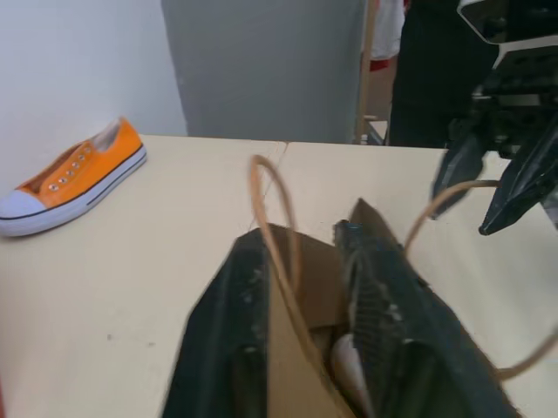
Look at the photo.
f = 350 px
Input: I'd like the distance from the camera to the point at x=342, y=251. (in m) Tell me briefly.
Output: Looks like 0.094 m.
Input: Between the point at x=184, y=87 and the point at x=460, y=148, which is at greater depth? Answer in a sentence.
Output: I'd go with the point at x=184, y=87.
Input: is the point at x=46, y=213 nearer to camera compared to the point at x=507, y=23
(Y/N)
Output: N
Input: Depth of the point at x=117, y=190 from the viewer (m)? Tell me briefly.
Output: About 0.559 m from the camera.
Input: What depth does the camera see the point at x=138, y=167 at (m)? Answer in a sentence.
Output: It's 0.615 m away.
Input: Please give distance of the point at x=46, y=213 from the point at x=342, y=251. (in m) Tell me briefly.
Output: roughly 0.496 m
